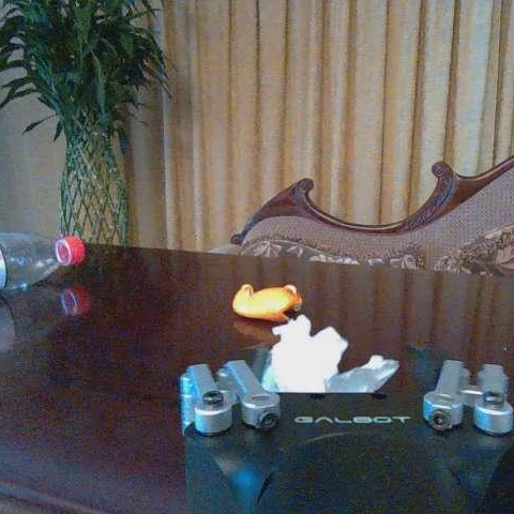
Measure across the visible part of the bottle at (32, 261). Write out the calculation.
Real size ≈ 5.2 cm
Edge pixels: (32, 235), (32, 283)
Size in the image = 283 − 235 = 48 px
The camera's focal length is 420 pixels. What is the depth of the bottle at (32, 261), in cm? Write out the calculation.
Depth = focal length × real size / size in the image = 420 × 5.2 / 48 = 45.5 cm
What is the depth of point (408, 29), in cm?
205.0
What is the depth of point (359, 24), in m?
2.116
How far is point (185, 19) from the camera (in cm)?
237.3
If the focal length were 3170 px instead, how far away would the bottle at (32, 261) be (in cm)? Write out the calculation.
Depth = focal length × real size / size in the image = 3170 × 5.2 / 48 = 343.4 cm
